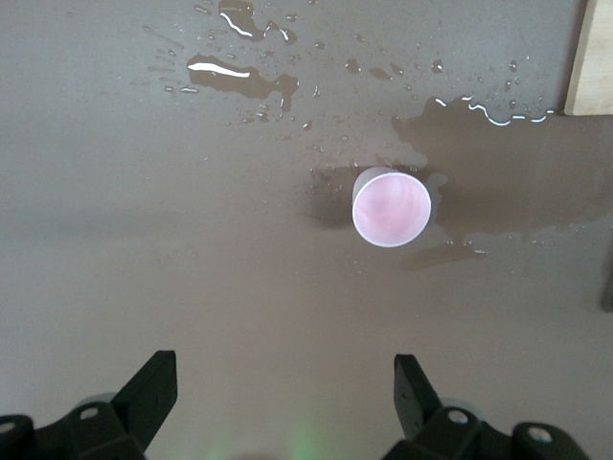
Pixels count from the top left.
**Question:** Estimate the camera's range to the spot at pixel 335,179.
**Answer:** approx. 44.0cm

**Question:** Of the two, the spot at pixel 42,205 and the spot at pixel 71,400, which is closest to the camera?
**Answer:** the spot at pixel 42,205

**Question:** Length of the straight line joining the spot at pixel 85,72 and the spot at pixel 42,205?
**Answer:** approx. 17.2cm

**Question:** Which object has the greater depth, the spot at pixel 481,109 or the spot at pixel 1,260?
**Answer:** the spot at pixel 1,260

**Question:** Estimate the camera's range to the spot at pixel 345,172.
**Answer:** approx. 43.7cm

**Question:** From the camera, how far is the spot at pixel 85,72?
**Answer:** approx. 39.4cm

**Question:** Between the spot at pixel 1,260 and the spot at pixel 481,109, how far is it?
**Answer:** approx. 61.8cm

